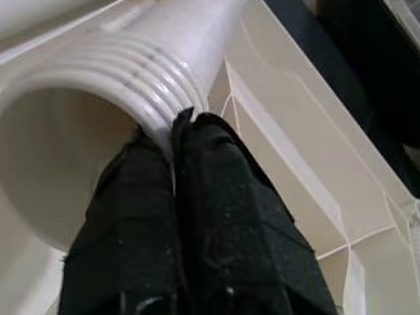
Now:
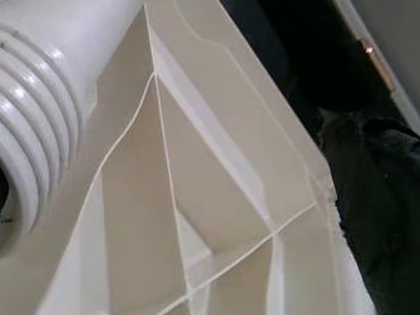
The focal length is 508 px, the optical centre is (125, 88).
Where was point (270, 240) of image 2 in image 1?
[346, 249]
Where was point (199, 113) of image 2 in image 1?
[274, 136]
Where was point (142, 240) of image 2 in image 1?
hidden
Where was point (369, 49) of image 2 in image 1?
out of view
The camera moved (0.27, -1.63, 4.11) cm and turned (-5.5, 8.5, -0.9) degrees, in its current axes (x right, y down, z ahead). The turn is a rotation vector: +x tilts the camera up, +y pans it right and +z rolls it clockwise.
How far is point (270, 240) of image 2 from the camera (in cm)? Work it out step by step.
In image 1: (346, 249)
Lens distortion: small
With the camera's turn undone = (346, 249) rotated by (5.5, -8.5, 0.9) degrees = (255, 193)
Parallax in y = 193 - 240 = -47 px
Pixels from centre = 193 - 88 = 105 px
Depth = (focal length × move down - pixels from centre × move ahead) / parallax = (508 × (-1.63) - 105 × 4.11) / (-47) = (-828.04 - 431.55) / (-47) = -1259.59 / (-47) = 26.8 cm
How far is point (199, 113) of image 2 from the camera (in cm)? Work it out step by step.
In image 1: (274, 136)
Lens distortion: small
With the camera's turn undone = (274, 136) rotated by (5.5, -8.5, 0.9) degrees = (194, 88)
Parallax in y = 88 - 113 = -25 px
Pixels from centre = 88 - 88 = 0 px
Depth = (focal length × move down - pixels from centre × move ahead) / parallax = (508 × (-1.63) - 0 × 4.11) / (-25) = (-828.04 - 0) / (-25) = -828.04 / (-25) = 33.1 cm
